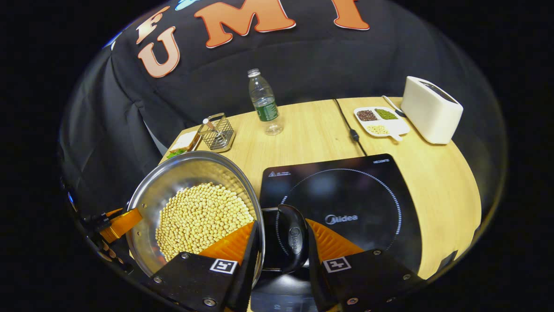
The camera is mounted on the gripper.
What's the distance from my viewpoint to the pot at [183, 172]? Answer: About 0.22 m.
the depth at the black induction cooktop at [352, 191]? Answer: About 0.20 m.
Figure out whether the spot at pixel [268, 154] or the spot at pixel [221, 257] is nearer the camera. Answer: The spot at pixel [221, 257].
